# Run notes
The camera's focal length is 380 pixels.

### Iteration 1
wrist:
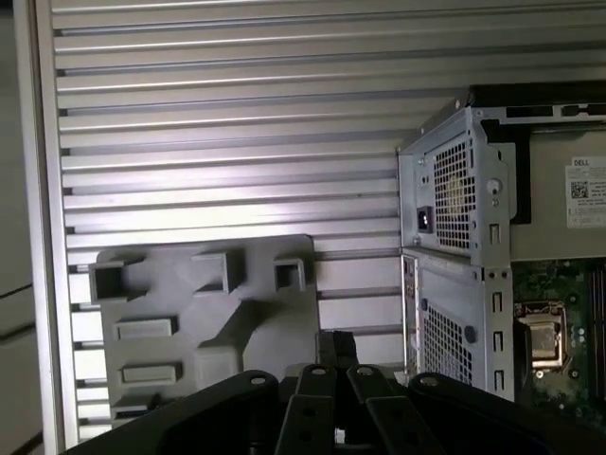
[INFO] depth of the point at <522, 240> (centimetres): 22
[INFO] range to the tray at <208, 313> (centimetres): 37

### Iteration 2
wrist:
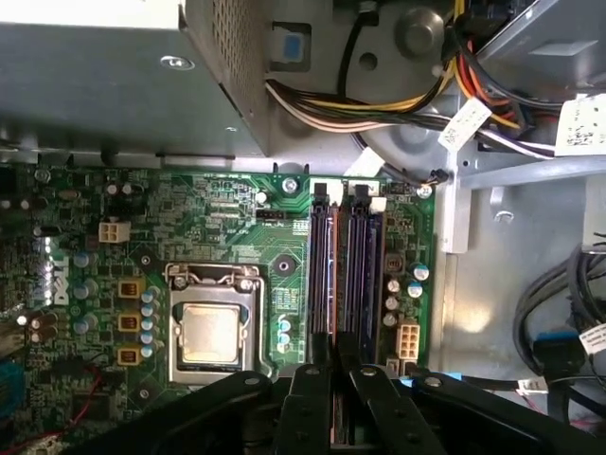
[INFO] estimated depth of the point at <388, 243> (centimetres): 20
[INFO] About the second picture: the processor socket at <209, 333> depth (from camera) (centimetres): 20
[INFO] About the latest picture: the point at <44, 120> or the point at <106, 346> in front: point at <44, 120>
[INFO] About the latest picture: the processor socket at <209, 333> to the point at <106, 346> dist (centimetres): 6
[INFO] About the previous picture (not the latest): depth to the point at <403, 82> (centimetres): 37
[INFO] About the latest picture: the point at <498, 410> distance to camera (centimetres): 9
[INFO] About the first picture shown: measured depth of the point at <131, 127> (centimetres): 38
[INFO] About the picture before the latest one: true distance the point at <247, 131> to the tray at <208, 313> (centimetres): 19
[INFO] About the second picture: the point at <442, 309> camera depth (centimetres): 22
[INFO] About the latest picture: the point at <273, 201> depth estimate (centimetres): 20
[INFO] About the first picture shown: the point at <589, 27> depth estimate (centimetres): 37
